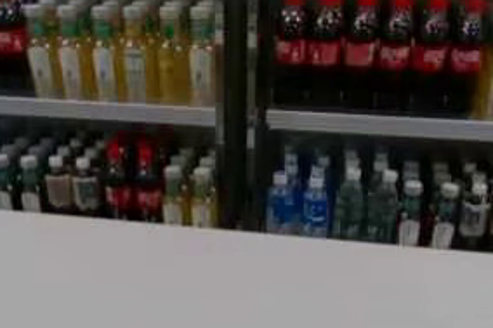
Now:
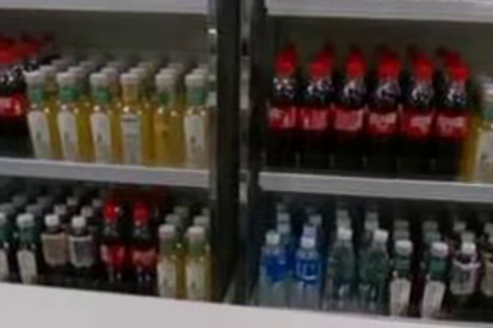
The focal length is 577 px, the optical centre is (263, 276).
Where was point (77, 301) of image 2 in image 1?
[86, 227]
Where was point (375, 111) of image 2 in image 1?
[387, 45]
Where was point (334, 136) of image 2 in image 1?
[344, 71]
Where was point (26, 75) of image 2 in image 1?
[26, 8]
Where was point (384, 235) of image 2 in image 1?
[393, 175]
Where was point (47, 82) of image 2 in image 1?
[48, 15]
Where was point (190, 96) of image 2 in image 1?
[195, 29]
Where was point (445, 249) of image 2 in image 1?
[455, 190]
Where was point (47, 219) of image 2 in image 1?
[51, 160]
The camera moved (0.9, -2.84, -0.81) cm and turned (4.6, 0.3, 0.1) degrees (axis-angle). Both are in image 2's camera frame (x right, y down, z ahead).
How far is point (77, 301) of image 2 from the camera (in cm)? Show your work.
Same point in image 1: (86, 227)
Lens distortion: small
With the camera's turn undone = (86, 227) rotated by (-4.6, -0.3, -0.1) degrees = (83, 274)
Parallax in y = 274 - 301 = -27 px
Pixels from centre = 274 - 276 = -2 px
Depth = (focal length * move down - pixels from centre * move ahead) / parallax = (577 * (-2.84) - (-2) * (-0.81)) / (-27) = (-1638.68 - 1.62) / (-27) = -1640.3 / (-27) = 60.8 cm
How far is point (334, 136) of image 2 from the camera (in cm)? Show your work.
Same point in image 1: (344, 71)
Lens distortion: small
With the camera's turn undone = (344, 71) rotated by (-4.6, -0.3, -0.1) degrees = (339, 122)
Parallax in y = 122 - 136 = -14 px
Pixels from centre = 122 - 276 = -154 px
Depth = (focal length * move down - pixels from centre * move ahead) / parallax = (577 * (-2.84) - (-154) * (-0.81)) / (-14) = (-1638.68 - 124.74) / (-14) = -1763.42 / (-14) = 126.0 cm
